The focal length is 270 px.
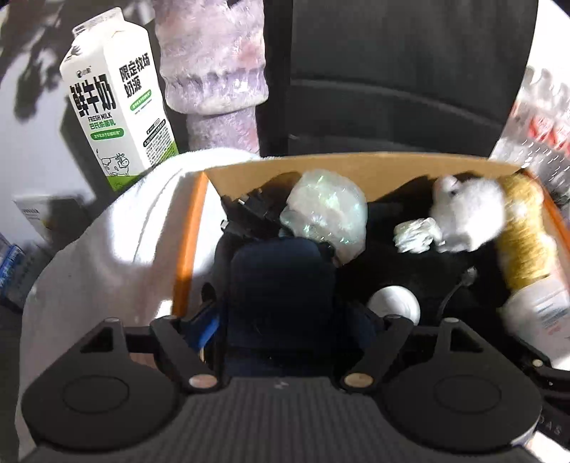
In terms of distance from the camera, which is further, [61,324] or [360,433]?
[61,324]

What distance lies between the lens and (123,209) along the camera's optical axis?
177 mm

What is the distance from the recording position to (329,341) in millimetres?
135

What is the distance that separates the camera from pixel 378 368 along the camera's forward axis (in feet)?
0.211

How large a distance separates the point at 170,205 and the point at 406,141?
0.799 feet

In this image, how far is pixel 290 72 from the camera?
21.4 centimetres

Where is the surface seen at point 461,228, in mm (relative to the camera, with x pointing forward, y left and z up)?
(167, -133, 7)

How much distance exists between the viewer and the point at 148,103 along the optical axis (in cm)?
22.3

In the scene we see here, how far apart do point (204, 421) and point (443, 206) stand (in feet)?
0.666

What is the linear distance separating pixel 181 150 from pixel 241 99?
0.414 ft

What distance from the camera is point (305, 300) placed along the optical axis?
0.479ft

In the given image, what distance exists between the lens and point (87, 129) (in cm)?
20.5

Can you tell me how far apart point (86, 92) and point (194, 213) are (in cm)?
17.6

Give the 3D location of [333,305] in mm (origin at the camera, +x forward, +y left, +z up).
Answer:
(147, -29, -38)

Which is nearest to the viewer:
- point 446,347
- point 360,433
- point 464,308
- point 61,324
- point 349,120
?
point 360,433

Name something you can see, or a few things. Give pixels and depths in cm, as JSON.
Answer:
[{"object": "orange cardboard box", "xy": [189, 228], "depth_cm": 15.7}, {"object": "shiny wrapped ball", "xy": [327, 213], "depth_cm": 16.1}, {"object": "purple vase", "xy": [213, 72], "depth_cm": 20.7}, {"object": "black paper bag", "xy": [392, 72], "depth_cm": 20.0}, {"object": "crumpled tissue", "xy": [417, 232], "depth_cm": 17.6}, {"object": "milk carton", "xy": [114, 95], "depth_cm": 17.7}]

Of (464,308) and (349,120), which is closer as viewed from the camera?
(464,308)

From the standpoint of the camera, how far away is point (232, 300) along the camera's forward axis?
153 millimetres
